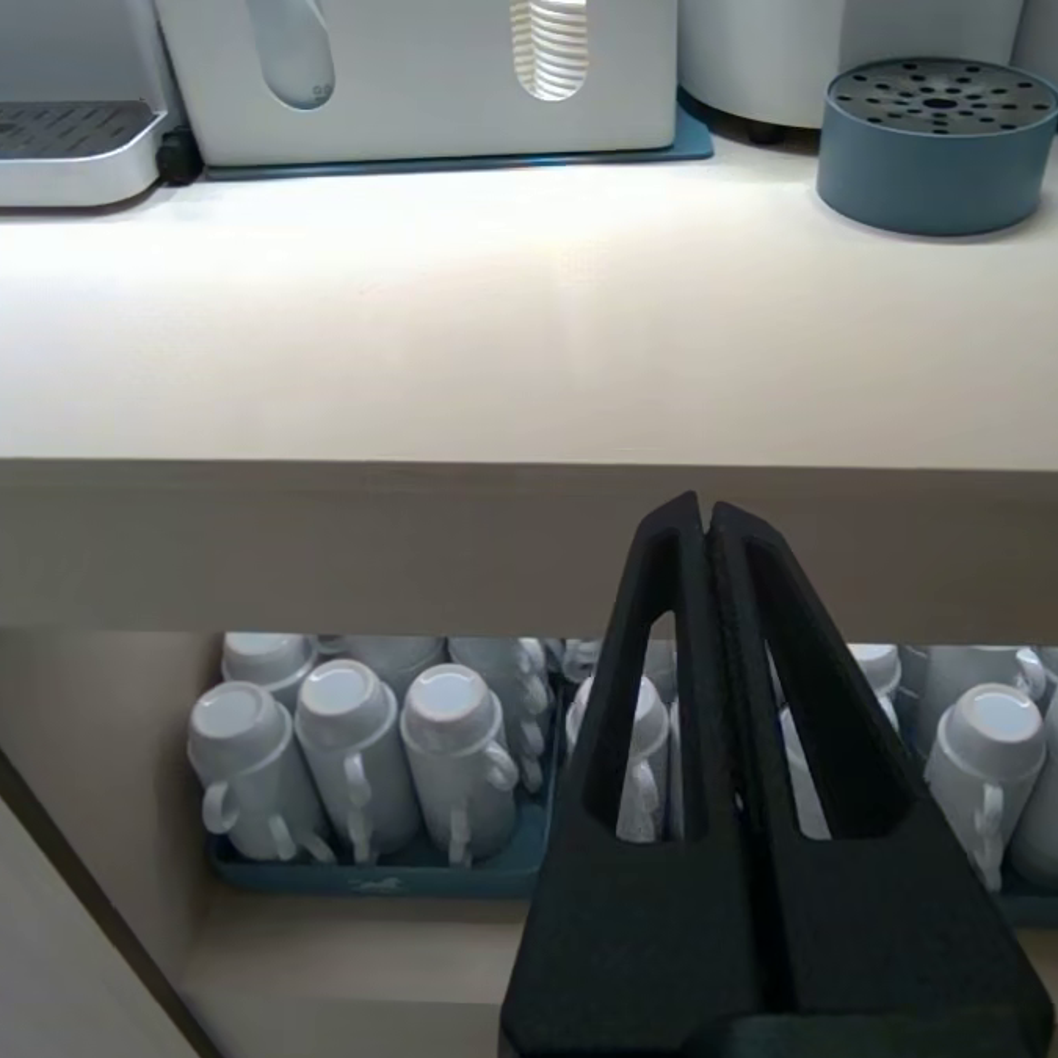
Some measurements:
For a two-finger grasp, how wide is the cup at (x=347, y=710)?
(A) 6.6 cm
(B) 17.0 cm
(C) 10.6 cm
(D) 4.2 cm
A
If I'm looking through this camera, how far away is the cup at (x=347, y=710)?
(A) 47.8 cm
(B) 72.5 cm
(C) 167.1 cm
(D) 110.1 cm
B
